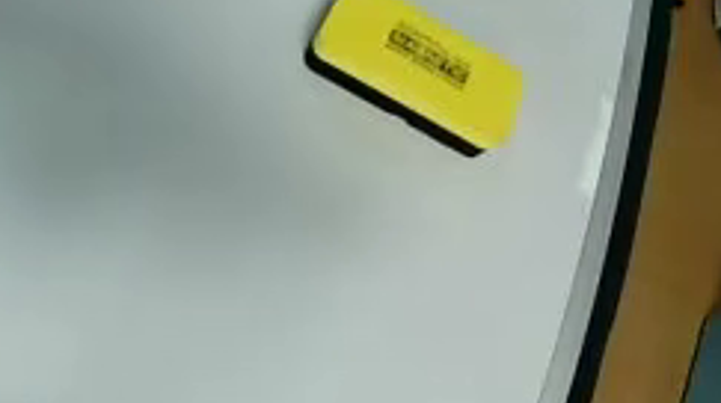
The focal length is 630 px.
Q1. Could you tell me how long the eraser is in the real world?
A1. About 0.112 m

